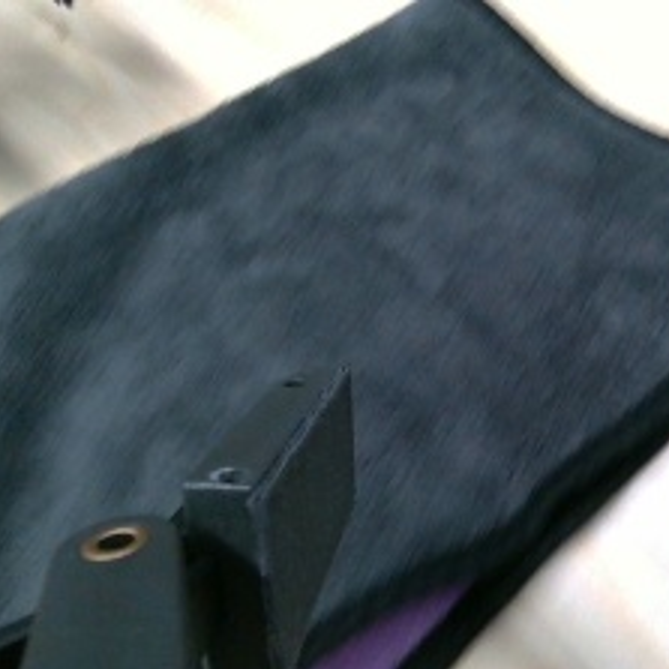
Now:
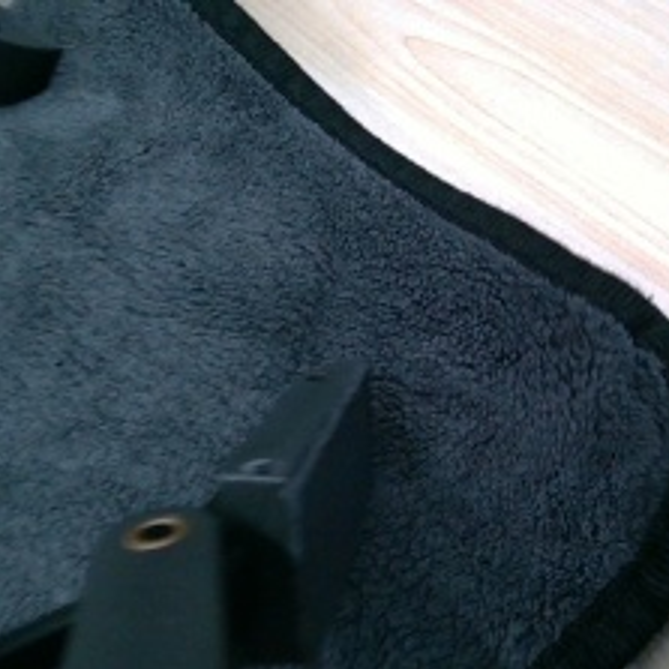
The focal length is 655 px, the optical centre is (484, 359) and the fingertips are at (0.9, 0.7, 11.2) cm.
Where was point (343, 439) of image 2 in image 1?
[661, 182]
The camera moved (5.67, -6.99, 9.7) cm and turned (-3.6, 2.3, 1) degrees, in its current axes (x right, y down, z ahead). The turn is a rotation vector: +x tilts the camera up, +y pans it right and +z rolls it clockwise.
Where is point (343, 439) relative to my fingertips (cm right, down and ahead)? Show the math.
In image 1: (661, 182)
Lens distortion: small
Without the rotation = (661, 182) rotated by (3.6, -2.3, -1) degrees = (633, 136)
Disparity in y = 136 - 439 = -303 px
Pixels from centre = 136 - 359 = -223 px
Depth = (focal length · move down - pixels from centre · move ahead) / disparity = (655 · (-6.99) - (-223) · 9.7) / (-303) = (-4578.45 - (-2163.1)) / (-303) = -2415.35 / (-303) = 8.0 cm
Right of the camera = (x - centre x) · depth / focal length = (343 - 484) · 8.0 / 655 = -1.7 cm
Down from the camera = (y - centre y) · depth / focal length = (439 - 359) · 8.0 / 655 = 1.0 cm
Offset = (right, down, depth) - fingertips = (-1.7, 1.0, 8.0) - (0.9, 0.7, 11.2) = (-2.6, 0.3, -3.2) cm
Between the fingers? maybe
